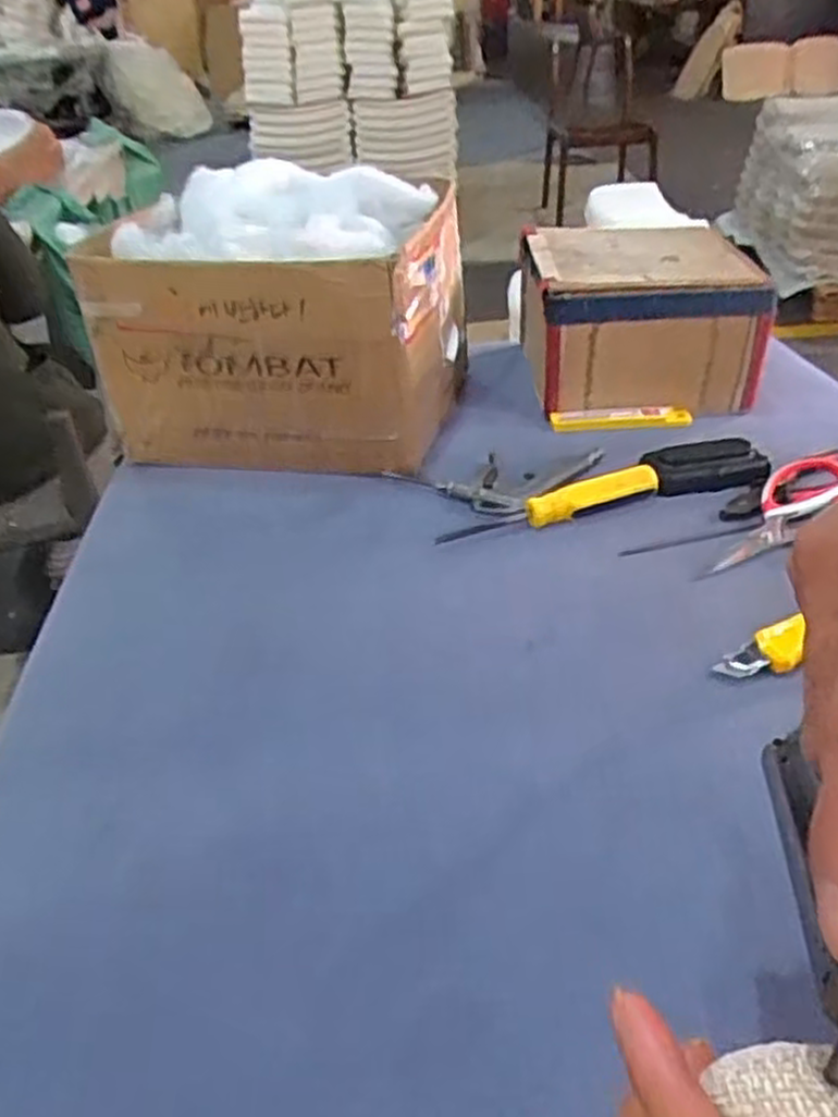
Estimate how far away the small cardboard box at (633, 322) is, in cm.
89.4
